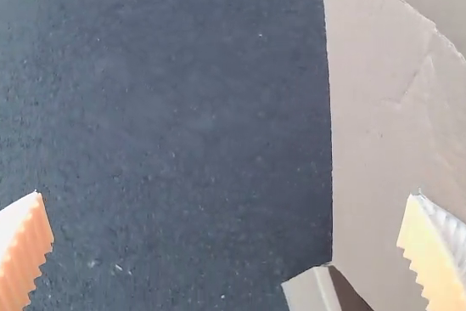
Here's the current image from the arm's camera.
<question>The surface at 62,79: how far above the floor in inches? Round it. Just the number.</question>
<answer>0</answer>
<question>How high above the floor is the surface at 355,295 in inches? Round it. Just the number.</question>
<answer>3</answer>
